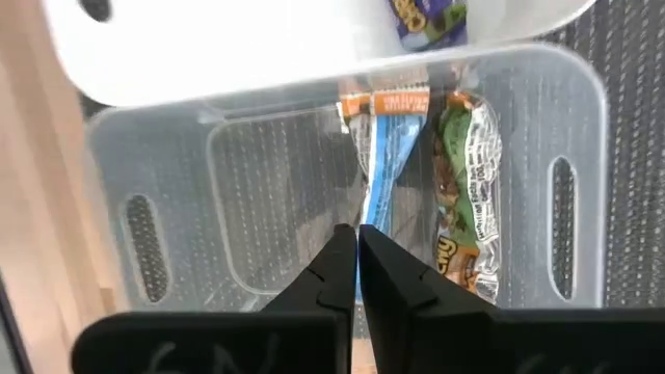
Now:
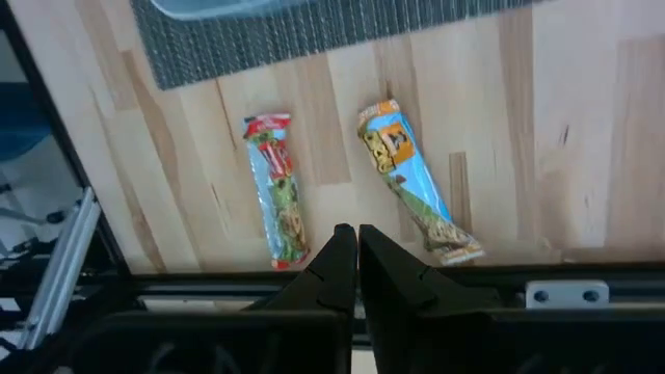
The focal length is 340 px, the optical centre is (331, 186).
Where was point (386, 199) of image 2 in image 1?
out of view
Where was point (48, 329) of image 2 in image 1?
out of view
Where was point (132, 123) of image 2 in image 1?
hidden
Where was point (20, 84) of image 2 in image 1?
out of view
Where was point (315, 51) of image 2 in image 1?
hidden
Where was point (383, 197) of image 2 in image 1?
out of view
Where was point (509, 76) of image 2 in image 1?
out of view
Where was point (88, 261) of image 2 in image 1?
out of view
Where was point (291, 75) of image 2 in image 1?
hidden
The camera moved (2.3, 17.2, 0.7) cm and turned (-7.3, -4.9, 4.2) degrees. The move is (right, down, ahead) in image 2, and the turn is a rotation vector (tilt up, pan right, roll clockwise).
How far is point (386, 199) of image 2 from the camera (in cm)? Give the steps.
In image 1: out of view, so can't triangulate
Estimated depth ≈ 27.1 cm
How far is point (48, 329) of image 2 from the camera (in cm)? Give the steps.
In image 1: out of view, so can't triangulate
Estimated depth ≈ 30.5 cm
